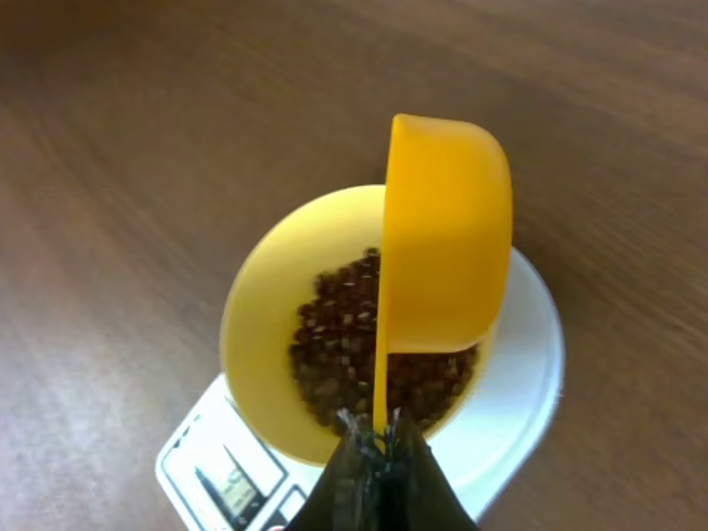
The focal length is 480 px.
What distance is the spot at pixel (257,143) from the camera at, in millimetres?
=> Estimated at 388 millimetres.
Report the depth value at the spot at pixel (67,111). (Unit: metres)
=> Roughly 0.516 metres.
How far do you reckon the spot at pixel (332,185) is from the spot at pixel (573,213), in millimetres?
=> It's about 162 millimetres.
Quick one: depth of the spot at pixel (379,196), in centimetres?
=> Roughly 21.5 centimetres from the viewpoint.
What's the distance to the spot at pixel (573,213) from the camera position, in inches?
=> The camera is 10.5 inches from the spot at pixel (573,213).
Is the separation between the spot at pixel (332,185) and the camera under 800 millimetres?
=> Yes.
